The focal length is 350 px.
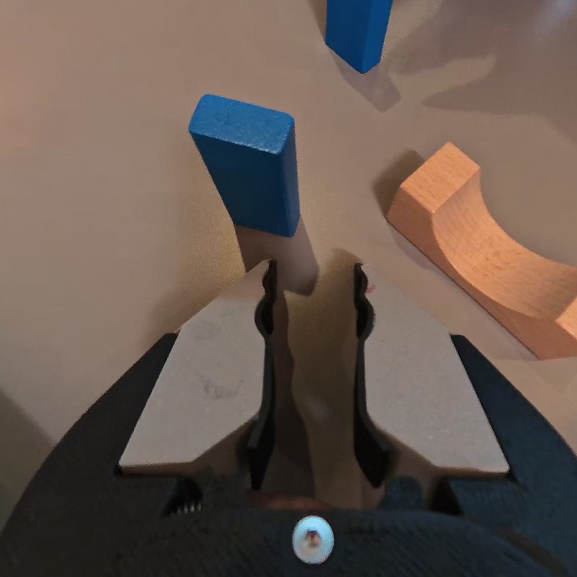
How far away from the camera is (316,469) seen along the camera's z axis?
0.439 ft

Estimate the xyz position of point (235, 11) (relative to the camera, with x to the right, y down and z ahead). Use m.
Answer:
(-0.028, -0.152, 0.200)

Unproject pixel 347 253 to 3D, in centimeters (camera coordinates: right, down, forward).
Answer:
(2.8, -1.6, 15.7)

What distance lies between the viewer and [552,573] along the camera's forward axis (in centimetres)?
4.5

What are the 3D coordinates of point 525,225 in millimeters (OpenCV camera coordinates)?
(112, -29, 155)

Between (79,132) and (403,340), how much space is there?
0.185m

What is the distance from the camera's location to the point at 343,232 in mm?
160

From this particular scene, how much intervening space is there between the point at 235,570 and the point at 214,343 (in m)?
0.053

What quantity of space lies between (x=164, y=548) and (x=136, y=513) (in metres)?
0.011

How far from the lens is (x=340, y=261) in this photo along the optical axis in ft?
0.514

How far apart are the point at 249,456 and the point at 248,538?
0.022m

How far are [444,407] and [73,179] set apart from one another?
0.613ft

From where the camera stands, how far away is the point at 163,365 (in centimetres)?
8.6

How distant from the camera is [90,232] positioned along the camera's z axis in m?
0.168

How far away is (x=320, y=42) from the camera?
191mm

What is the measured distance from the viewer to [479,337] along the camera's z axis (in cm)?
14.3

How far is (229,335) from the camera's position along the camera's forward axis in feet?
0.311
